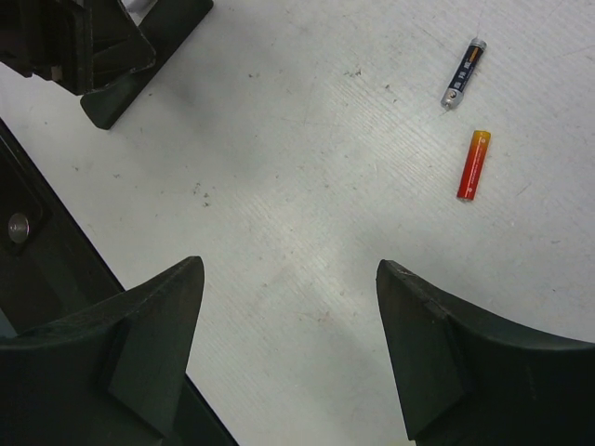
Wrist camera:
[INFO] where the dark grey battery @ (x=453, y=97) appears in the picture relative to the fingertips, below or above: above
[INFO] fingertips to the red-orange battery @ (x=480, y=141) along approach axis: 0.100 metres
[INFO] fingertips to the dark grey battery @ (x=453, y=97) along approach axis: 0.126 metres
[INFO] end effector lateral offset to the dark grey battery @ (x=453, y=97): right by 0.102 metres
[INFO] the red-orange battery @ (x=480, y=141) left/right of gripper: right
